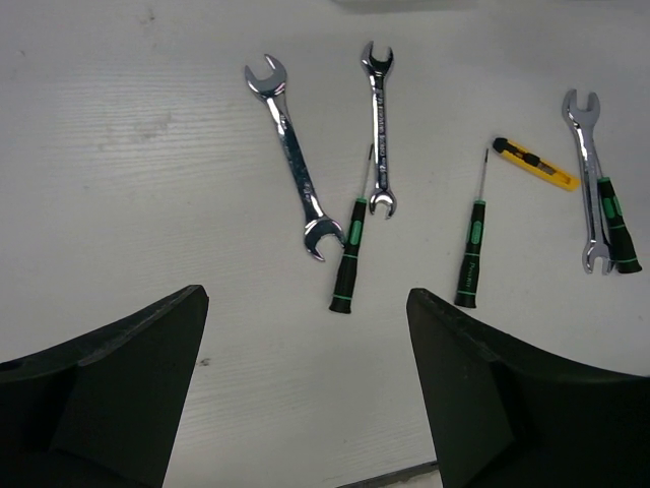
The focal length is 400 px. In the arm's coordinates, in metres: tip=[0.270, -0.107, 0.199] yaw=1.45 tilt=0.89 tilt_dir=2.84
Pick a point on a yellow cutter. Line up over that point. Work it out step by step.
Yellow cutter: pixel (515, 153)
Going straight down, the gripper lands at: (264, 268)
Error right in the image ≈ 0.226 m
Error up in the image ≈ 0.105 m
Image right, in the arm's axes = (cos(yaw), sin(yaw)) = (cos(1.45), sin(1.45)) = (0.121, 0.993)
Image up, in the arm's axes = (-sin(yaw), cos(yaw)) = (-0.993, 0.121)
Move = error right · image right + error up · image up = 0.226 · (0.121, 0.993) + 0.105 · (-0.993, 0.121) = (-0.077, 0.237) m
Goal = tip + move = (0.270, -0.107) + (-0.077, 0.237) = (0.193, 0.130) m
Distance to move = √((-0.077)² + 0.237²) = 0.249 m
Lined up already (within 0.02 m)? 0.249 ≥ 0.02, so no
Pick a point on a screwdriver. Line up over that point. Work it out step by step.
Screwdriver: pixel (468, 280)
Going straight down, the gripper lands at: (264, 268)
Error right in the image ≈ 0.180 m
Error up in the image ≈ -0.010 m
Image right, in the arm's axes = (cos(yaw), sin(yaw)) = (cos(1.45), sin(1.45)) = (0.121, 0.993)
Image up, in the arm's axes = (-sin(yaw), cos(yaw)) = (-0.993, 0.121)
Move = error right · image right + error up · image up = 0.180 · (0.121, 0.993) + (-0.010) · (-0.993, 0.121) = (0.032, 0.178) m
Goal = tip + move = (0.270, -0.107) + (0.032, 0.178) = (0.302, 0.071) m
Distance to move = √(0.032² + 0.178²) = 0.181 m
Lined up already (within 0.02 m)? 0.181 ≥ 0.02, so no
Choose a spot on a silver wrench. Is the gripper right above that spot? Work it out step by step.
Silver wrench: pixel (581, 121)
Going straight down, the gripper lands at: (264, 268)
Error right in the image ≈ 0.299 m
Error up in the image ≈ 0.140 m
Image right, in the arm's axes = (cos(yaw), sin(yaw)) = (cos(1.45), sin(1.45)) = (0.121, 0.993)
Image up, in the arm's axes = (-sin(yaw), cos(yaw)) = (-0.993, 0.121)
Move = error right · image right + error up · image up = 0.299 · (0.121, 0.993) + 0.140 · (-0.993, 0.121) = (-0.103, 0.314) m
Goal = tip + move = (0.270, -0.107) + (-0.103, 0.314) = (0.167, 0.207) m
Distance to move = √((-0.103)² + 0.314²) = 0.330 m
Lined up (within 0.02 m)? 0.330 ≥ 0.02, so no
